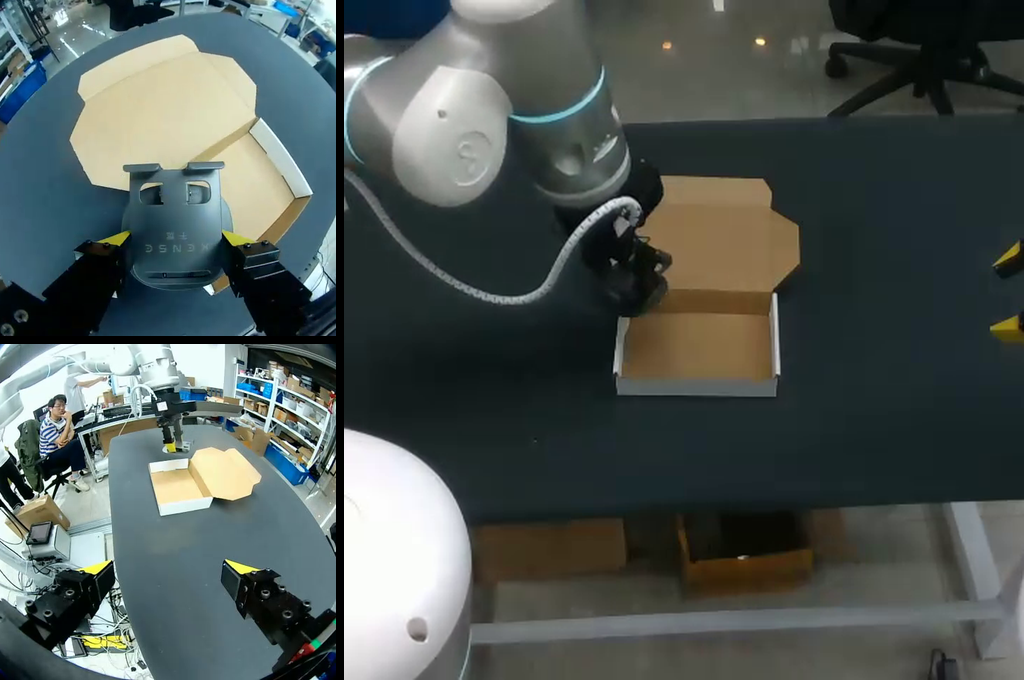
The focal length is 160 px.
Query: Looking at this photo, what's the depth of the point at column 191, row 257 in millimeters? Digits only.
Result: 94
Query: What's the range from the camera to the open box located at column 169, row 117 in millimeters? Digits only.
Result: 186
Query: I'm checking: the point at column 86, row 222 further than 98 millimetres from the camera?
Result: Yes.
Query: In terms of distance to the camera, which is greater: the point at column 271, row 151 or the point at column 203, row 198?
Result: point at column 271, row 151
Query: Tell me which of the point at column 125, row 179 and the point at column 187, row 187 is more distant from the lens.
Result: point at column 125, row 179
Query: what is distance of the point at column 151, row 86 to the camera
Use millimeters. Digits only.
Result: 189
